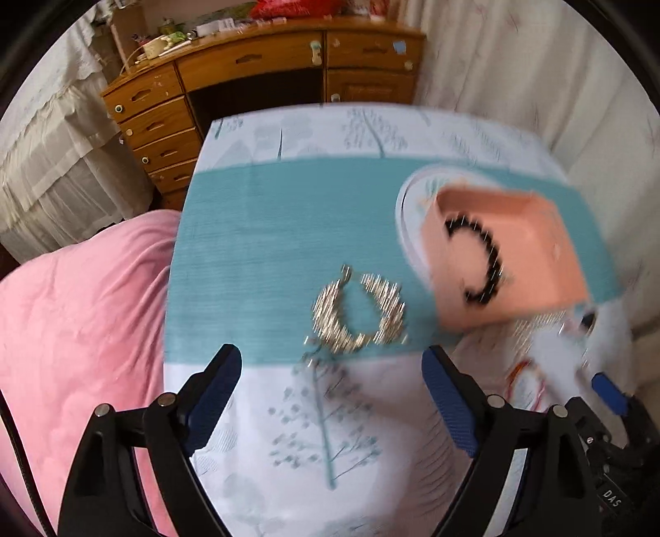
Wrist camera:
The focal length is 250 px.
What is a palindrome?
A palindrome is a word or phrase that reads the same forwards and backwards.
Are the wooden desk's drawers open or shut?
The desk's drawers are shut.
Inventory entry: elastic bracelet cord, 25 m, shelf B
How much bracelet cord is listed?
25 m
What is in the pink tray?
A black beaded bracelet
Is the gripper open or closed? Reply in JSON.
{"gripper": "open"}
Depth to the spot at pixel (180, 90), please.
Around 585 millimeters.
